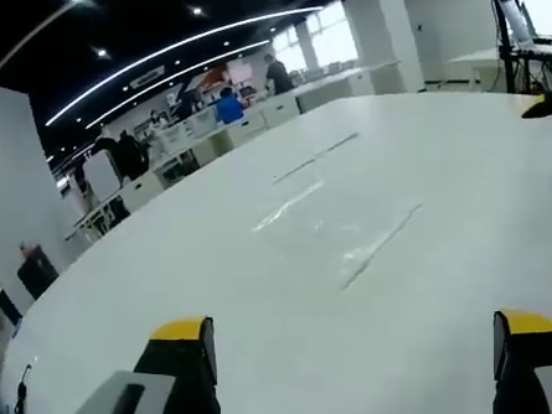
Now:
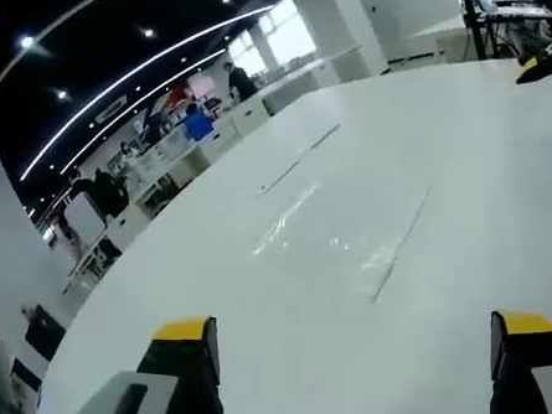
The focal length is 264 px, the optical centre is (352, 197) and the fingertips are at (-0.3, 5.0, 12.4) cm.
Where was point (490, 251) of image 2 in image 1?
[465, 261]
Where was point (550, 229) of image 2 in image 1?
[526, 252]
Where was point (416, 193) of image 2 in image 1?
[409, 203]
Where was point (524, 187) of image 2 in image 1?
[510, 212]
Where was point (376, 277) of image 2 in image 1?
[354, 268]
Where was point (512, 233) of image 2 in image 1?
[490, 250]
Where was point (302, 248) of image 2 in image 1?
[296, 234]
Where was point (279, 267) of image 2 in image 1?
[271, 247]
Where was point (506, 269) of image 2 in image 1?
[476, 279]
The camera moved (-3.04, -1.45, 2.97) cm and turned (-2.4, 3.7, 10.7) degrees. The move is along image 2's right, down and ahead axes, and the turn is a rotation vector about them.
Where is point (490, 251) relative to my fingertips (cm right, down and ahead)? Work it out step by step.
Match in image 1: (465, 261)
Lens distortion: too large to triangulate
Estimated depth ≈ 23.5 cm
Right of the camera ≈ 13.8 cm
Down from the camera ≈ 5.4 cm
From the fingertips = (right, down, depth) - fingertips = (13.8, 5.4, 23.5) - (-0.3, 5.0, 12.4) = (14.1, 0.4, 11.1) cm
Between the fingers? no
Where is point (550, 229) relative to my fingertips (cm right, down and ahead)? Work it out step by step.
Match in image 1: (526, 252)
Lens distortion: too large to triangulate
Estimated depth ≈ 21.6 cm
Right of the camera ≈ 20.5 cm
Down from the camera ≈ 3.4 cm
From the fingertips = (right, down, depth) - fingertips = (20.5, 3.4, 21.6) - (-0.3, 5.0, 12.4) = (20.8, -1.6, 9.2) cm
Between the fingers? no
